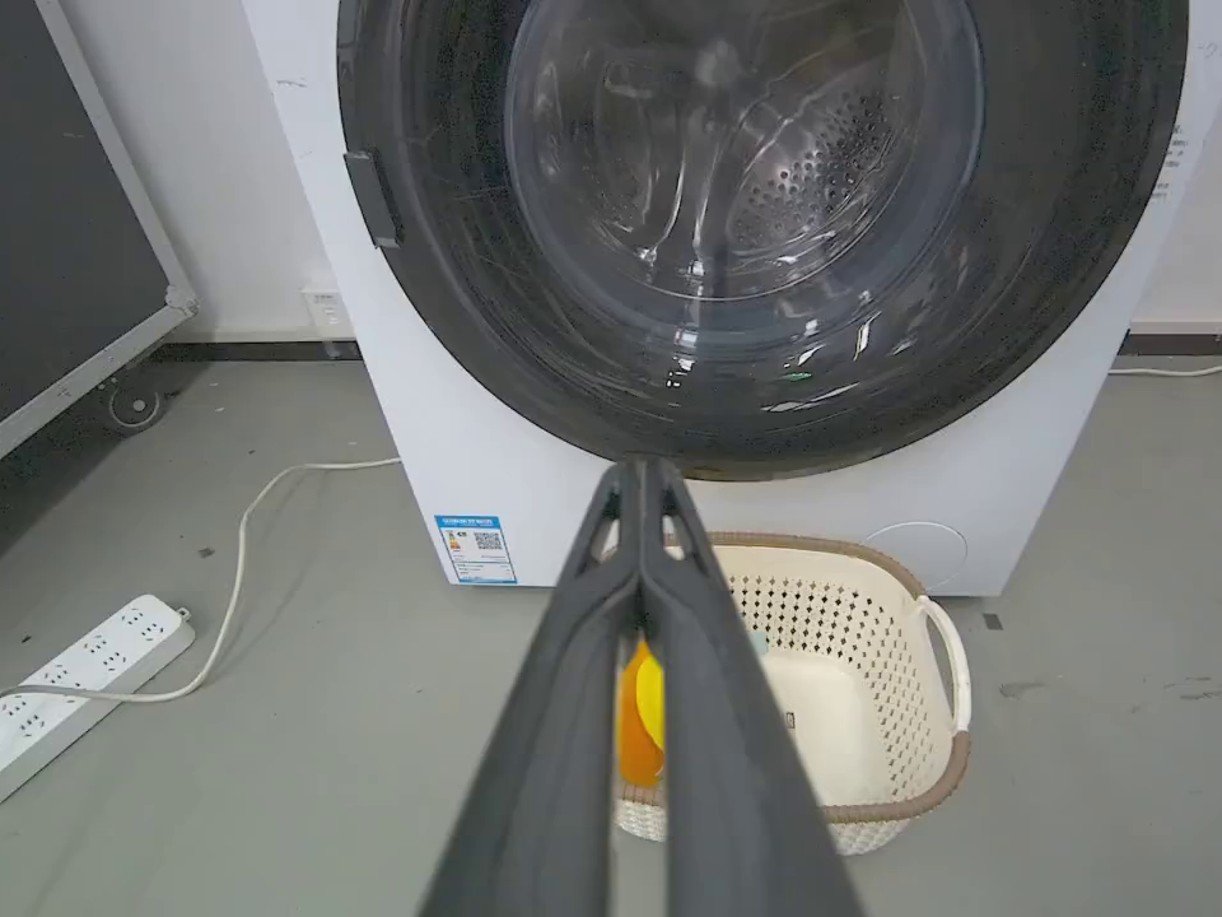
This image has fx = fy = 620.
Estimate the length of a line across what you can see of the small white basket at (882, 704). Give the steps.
True size ≈ 23.2 cm
Endpoints: (814, 539), (926, 811)
Size in the image = √((926 - 814)² + (811 - 539)²) = 294 px
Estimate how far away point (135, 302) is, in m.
0.995
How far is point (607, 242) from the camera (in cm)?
48.2
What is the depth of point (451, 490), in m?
0.612
